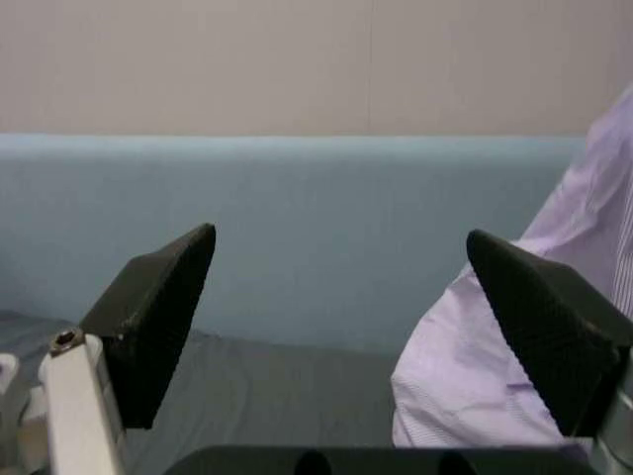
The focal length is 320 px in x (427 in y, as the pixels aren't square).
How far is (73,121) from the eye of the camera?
0.942 metres

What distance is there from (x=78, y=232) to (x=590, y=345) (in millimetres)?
1030

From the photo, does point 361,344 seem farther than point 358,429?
Yes

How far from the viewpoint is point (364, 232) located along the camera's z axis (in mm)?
739

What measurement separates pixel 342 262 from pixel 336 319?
106 mm

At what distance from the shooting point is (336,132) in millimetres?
854

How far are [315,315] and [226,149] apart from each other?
1.208 feet

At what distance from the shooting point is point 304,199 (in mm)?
748

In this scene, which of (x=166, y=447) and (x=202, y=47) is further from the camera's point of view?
(x=202, y=47)

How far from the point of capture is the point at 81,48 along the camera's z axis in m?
0.893

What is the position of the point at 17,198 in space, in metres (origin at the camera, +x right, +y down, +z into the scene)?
(-0.792, -0.082, 0.852)

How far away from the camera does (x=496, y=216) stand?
2.284 feet

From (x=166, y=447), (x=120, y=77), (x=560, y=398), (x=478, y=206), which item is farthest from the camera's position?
(x=120, y=77)

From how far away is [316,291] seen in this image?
77.4cm

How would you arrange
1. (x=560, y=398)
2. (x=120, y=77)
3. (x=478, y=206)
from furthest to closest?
1. (x=120, y=77)
2. (x=478, y=206)
3. (x=560, y=398)

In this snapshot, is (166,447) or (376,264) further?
(376,264)

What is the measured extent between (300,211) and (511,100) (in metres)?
0.556

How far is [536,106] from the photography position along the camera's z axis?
776mm

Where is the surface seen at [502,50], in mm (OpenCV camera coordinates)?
(451, -337, 762)

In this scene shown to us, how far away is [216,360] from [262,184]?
311mm

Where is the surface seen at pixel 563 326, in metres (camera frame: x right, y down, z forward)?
(0.064, 0.017, 0.083)

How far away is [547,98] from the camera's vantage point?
2.526 feet

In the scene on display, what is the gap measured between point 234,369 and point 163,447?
196mm
